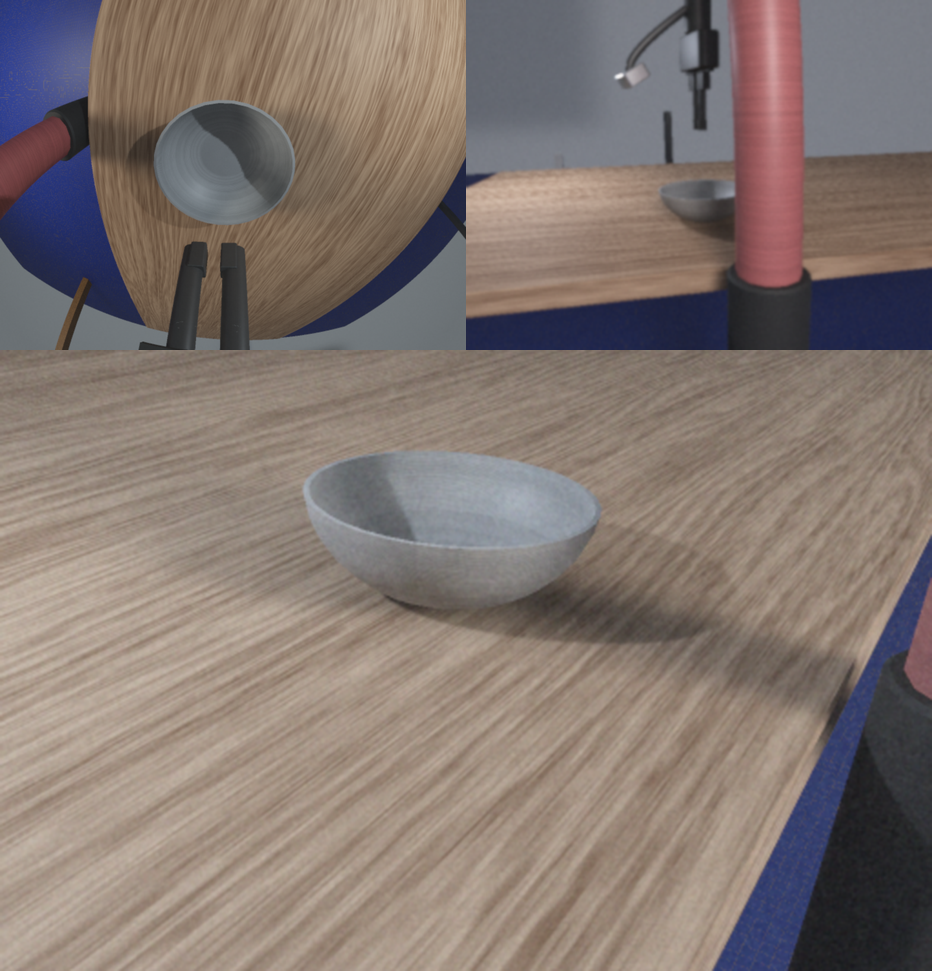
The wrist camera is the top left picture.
Please find the distance between the bowl and the gripper's fingertips. Reply in plain English.
About 154 mm from the bowl.
